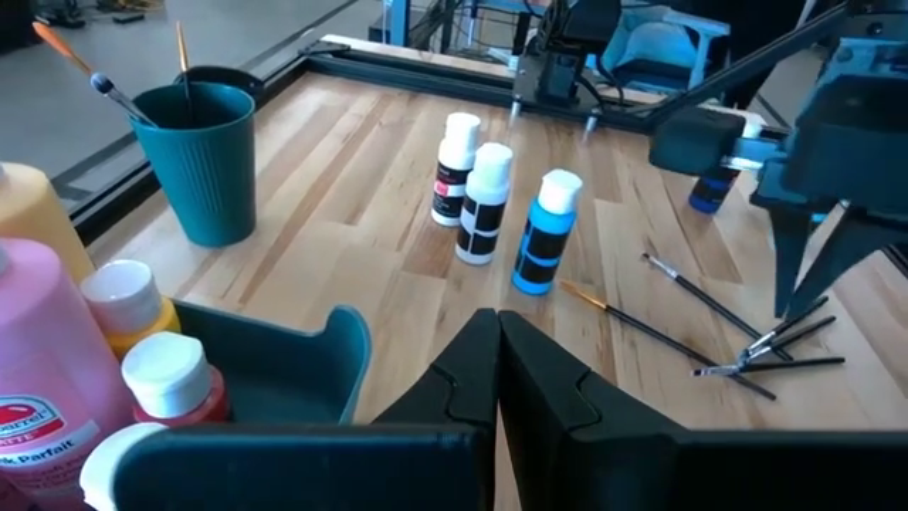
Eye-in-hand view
Prompt: What is the camera-relative position of the teal cup, in centimeters, with the axes x right, y down, z forward?
Response: (-16.8, -7.6, 30.0)

Prompt: How is the thin paintbrush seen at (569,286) positioned relative to the camera? Give its x, y, z in centimeters, where the axes are x right, y down, z forward.
Response: (9.4, 2.2, 38.3)

Prompt: Where is the blue bottle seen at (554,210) located with respect to the camera? Answer as x, y, z in centimeters, with axes x right, y down, z forward.
Response: (6.8, -3.4, 32.3)

